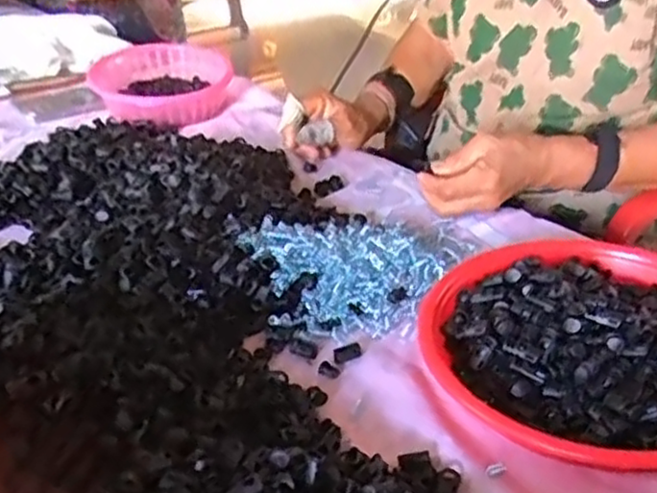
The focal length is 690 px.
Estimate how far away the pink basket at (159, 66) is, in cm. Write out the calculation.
Edge pixels: (86, 75), (228, 93)
Real size ≈ 18.8 cm
Apparent size = √((228 − 86)² + (93 − 75)²) = 143 px
Depth = focal length × real size / apparent size = 690 × 18.8 / 143 = 90.7 cm
